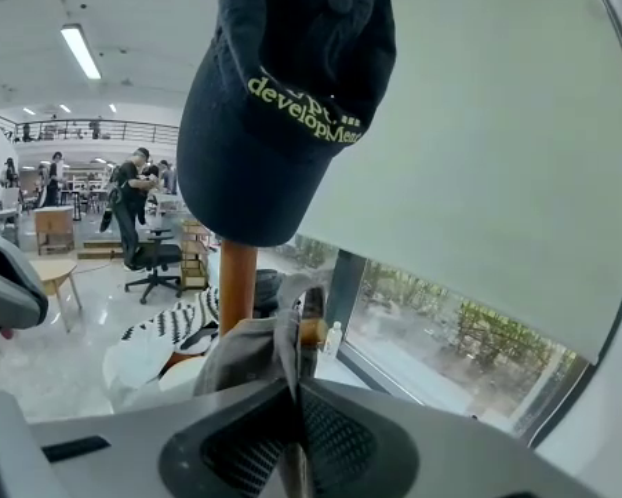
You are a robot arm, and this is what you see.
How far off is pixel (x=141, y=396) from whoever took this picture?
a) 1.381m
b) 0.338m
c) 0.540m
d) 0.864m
c
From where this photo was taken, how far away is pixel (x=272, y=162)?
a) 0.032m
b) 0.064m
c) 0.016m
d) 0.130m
d
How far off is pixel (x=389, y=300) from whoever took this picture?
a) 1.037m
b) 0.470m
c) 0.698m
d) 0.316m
a
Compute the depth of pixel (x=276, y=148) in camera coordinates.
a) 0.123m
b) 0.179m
a
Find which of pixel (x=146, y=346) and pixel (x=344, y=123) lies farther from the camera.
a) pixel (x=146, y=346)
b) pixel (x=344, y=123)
a
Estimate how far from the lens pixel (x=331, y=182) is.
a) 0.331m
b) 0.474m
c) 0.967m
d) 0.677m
c
